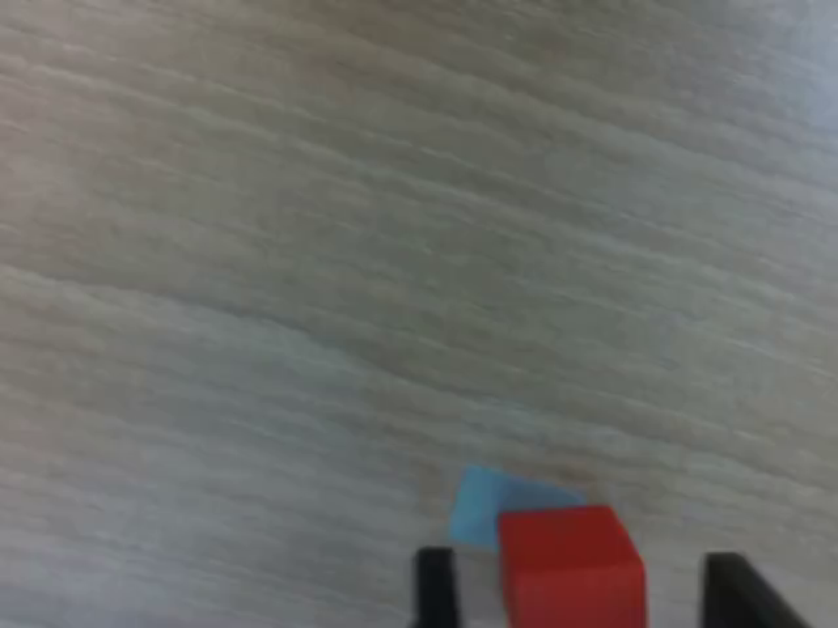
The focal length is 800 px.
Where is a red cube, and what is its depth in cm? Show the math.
Position in the image: (571, 565)
Opposite edges: (503, 571), (642, 565)
Size in the image = √((642 − 503)² + (571 − 565)²) = 139 px
True size ≈ 2.6 cm
Distance = focal length × true size ÷ size in the image = 800 × 2.6 ÷ 139 = 15.0 cm
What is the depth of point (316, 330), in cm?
16.6
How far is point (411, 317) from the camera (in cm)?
16.5
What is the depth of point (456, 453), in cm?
17.2
